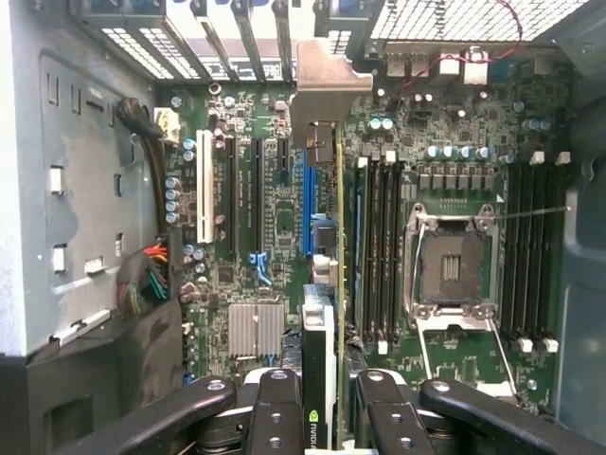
lens-to-point x=583, y=268 distance: 11 inches
distant one of point x=507, y=411, point x=117, y=248: Point x=117, y=248
point-to-point distance point x=49, y=257–point x=583, y=268: 14 inches
est. distance point x=183, y=276 to point x=269, y=172: 4 inches
